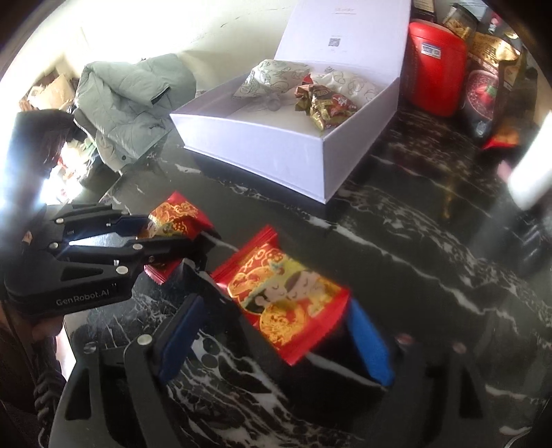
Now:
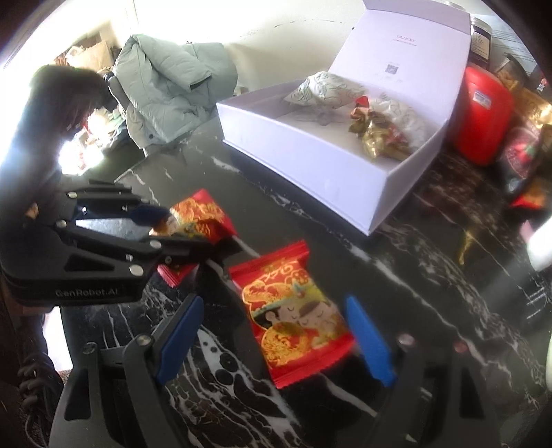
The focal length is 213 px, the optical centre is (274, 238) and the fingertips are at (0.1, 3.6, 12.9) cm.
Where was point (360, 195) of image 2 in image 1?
[306, 166]
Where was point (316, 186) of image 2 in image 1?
[268, 168]
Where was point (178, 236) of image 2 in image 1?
[158, 237]
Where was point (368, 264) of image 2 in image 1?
[328, 230]
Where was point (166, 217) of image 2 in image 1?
[146, 223]
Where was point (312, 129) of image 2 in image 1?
[261, 116]
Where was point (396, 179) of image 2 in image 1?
[337, 143]
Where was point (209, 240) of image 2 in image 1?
[187, 236]
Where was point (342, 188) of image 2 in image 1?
[289, 164]
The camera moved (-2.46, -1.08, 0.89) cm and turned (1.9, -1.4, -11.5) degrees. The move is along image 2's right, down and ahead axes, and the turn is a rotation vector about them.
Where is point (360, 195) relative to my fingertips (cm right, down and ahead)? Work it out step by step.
Match in image 1: (306, 166)
Lens distortion: too large to triangulate
Estimated depth ≈ 13.9 cm
Right of the camera ≈ 6.1 cm
Down from the camera ≈ -3.0 cm
Offset = (right, down, depth) - fingertips = (6.1, -3.0, 13.9) - (0.1, 3.6, 12.9) = (6.0, -6.6, 1.0) cm
Between the fingers? no
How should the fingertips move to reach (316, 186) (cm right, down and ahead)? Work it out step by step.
Match in image 1: (268, 168)
Lens distortion: small
With the camera's turn undone = (268, 168) rotated by (-1.9, 1.4, 11.5) degrees = (286, 176)
Shift in x = 286 - 316 = -30 px
Pixels from centre = 286 - 274 = 12 px
Depth = (focal length · move right - pixels from centre · move ahead) / shift = (213 · (-2.46) - 12 · 0.89) / (-30) = (-523.98 - 10.68) / (-30) = -534.66 / (-30) = 17.8 cm
Right of the camera ≈ 3.7 cm
Down from the camera ≈ -4.5 cm
Offset = (right, down, depth) - fingertips = (3.7, -4.5, 17.8) - (0.1, 3.6, 12.9) = (3.6, -8.1, 4.9) cm
Between the fingers? no
